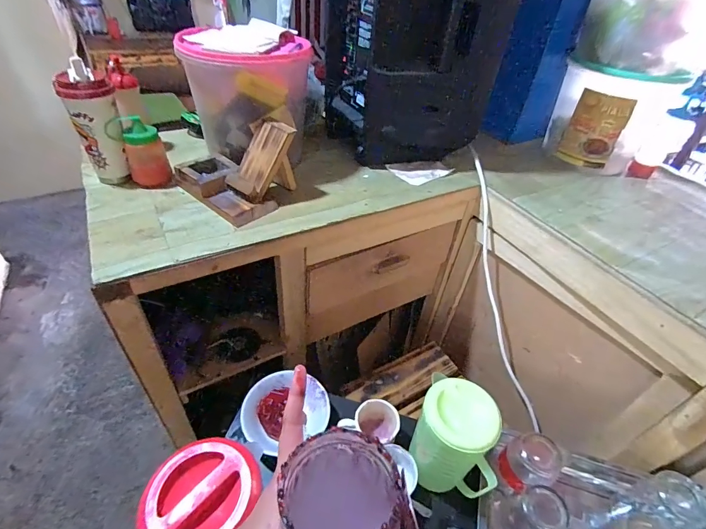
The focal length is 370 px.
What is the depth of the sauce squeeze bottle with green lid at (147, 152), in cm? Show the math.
Opposite edges: (135, 115), (155, 188)
Real size ≈ 14.8 cm
Size in pixels = √((155 - 135)² + (188 - 115)²) = 76 px
Distance from the camera = focal length × real size / size in pixels = 370 × 14.8 / 76 = 72.1 cm
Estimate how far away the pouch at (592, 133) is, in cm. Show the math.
Opposite edges: (610, 95), (576, 165)
Real size ≈ 18.7 cm
Size in pixels = √((610 - 576)² + (165 - 95)²) = 78 px
Distance from the camera = focal length × real size / size in pixels = 370 × 18.7 / 78 = 88.7 cm
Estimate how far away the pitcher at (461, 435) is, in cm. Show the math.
Opposite edges: (439, 373), (439, 492)
Real size ≈ 18.8 cm
Size in pixels = 492 - 373 = 119 px
Distance from the camera = focal length × real size / size in pixels = 370 × 18.8 / 119 = 58.5 cm
